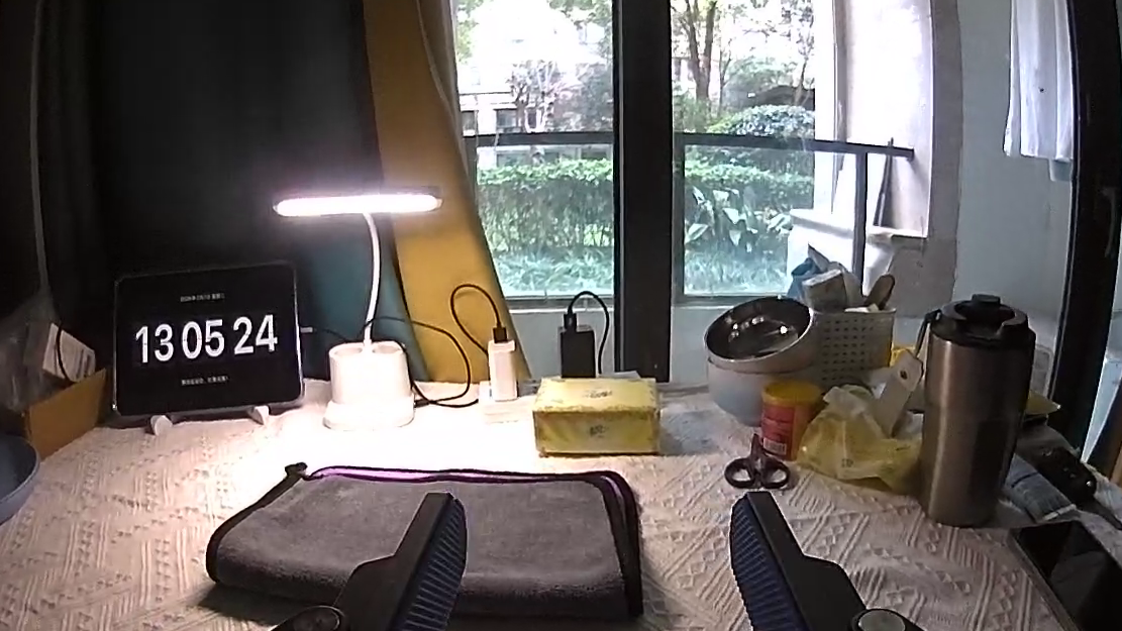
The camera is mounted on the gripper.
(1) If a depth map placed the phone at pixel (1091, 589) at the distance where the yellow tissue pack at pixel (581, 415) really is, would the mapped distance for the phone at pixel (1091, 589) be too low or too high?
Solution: too high
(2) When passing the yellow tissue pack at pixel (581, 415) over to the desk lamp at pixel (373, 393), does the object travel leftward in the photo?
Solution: yes
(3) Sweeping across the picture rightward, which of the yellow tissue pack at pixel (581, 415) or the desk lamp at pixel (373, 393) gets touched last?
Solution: the yellow tissue pack
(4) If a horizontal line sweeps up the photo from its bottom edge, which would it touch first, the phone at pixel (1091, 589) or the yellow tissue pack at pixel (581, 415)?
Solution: the phone
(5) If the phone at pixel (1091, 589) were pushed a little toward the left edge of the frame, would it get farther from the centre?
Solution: no
